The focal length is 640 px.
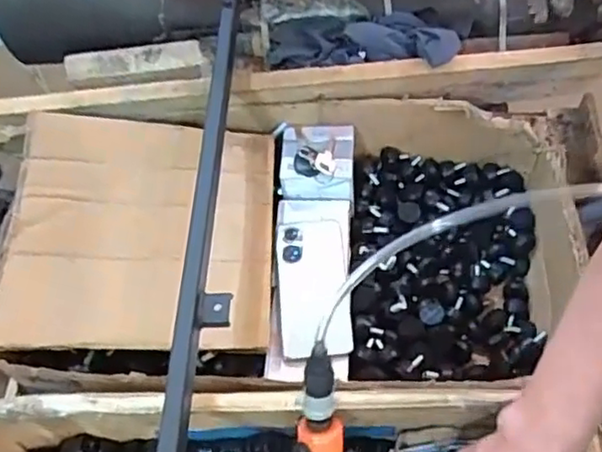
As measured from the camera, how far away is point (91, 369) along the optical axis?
0.641m

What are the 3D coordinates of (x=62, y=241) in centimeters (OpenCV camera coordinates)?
(-23.8, 1.5, 67.4)

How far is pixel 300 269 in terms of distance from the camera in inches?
27.32

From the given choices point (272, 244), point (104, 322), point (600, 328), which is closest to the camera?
point (600, 328)

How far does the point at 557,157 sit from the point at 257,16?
388 mm

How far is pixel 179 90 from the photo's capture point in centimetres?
73.3

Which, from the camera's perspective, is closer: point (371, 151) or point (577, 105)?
point (371, 151)

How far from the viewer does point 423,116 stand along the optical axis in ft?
2.416

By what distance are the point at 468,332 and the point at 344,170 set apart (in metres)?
0.227

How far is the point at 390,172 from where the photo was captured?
78.5 cm

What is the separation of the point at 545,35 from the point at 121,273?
1.850ft

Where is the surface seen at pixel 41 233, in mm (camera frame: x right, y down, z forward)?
(-259, 7, 678)

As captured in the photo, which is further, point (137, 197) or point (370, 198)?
point (370, 198)

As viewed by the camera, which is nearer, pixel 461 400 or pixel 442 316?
pixel 461 400

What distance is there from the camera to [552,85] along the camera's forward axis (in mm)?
779

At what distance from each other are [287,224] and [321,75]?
0.171 metres

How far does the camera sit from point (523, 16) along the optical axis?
2.443 ft

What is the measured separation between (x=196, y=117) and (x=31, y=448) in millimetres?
380

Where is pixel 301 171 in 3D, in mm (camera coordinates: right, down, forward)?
(2, -61, 717)

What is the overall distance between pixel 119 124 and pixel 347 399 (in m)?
0.402

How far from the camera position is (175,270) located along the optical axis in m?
0.671

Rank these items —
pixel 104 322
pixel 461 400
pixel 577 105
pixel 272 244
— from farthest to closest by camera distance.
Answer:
pixel 577 105 > pixel 272 244 > pixel 104 322 > pixel 461 400

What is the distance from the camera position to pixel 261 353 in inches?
25.49
